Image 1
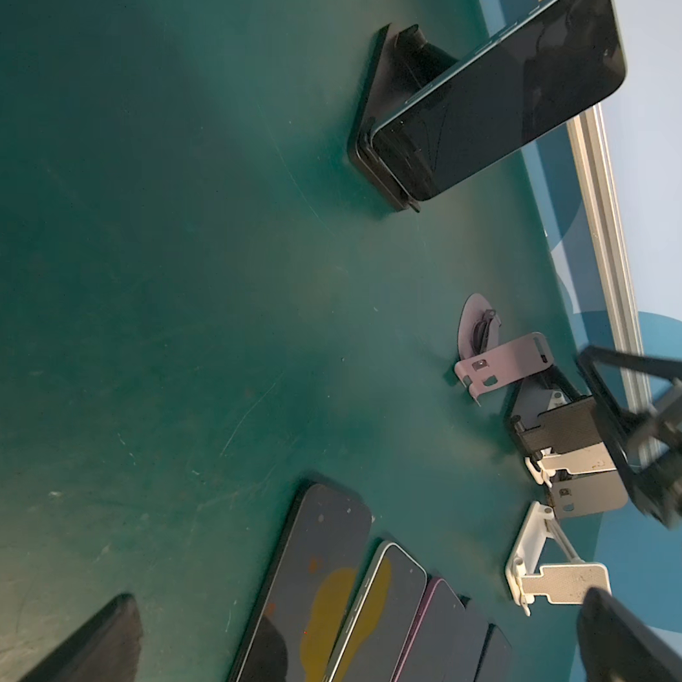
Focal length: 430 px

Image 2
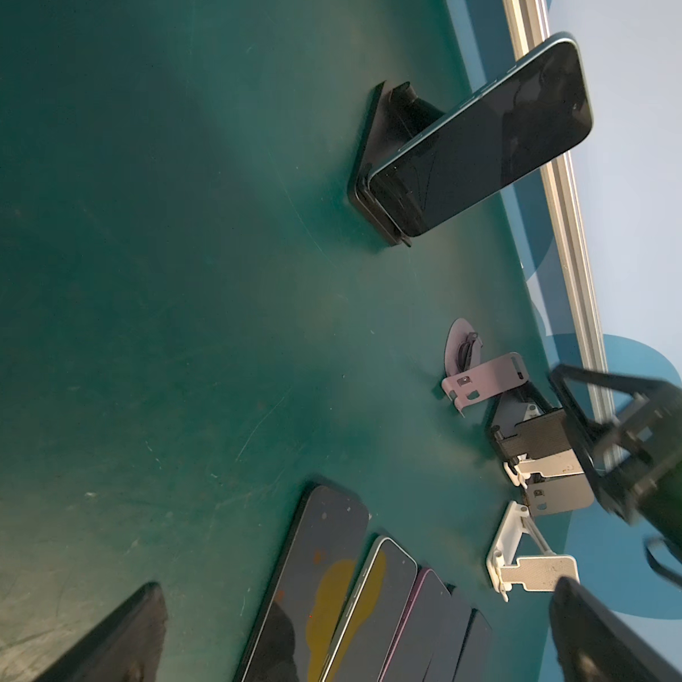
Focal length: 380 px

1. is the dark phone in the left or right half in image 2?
right
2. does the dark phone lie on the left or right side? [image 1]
right
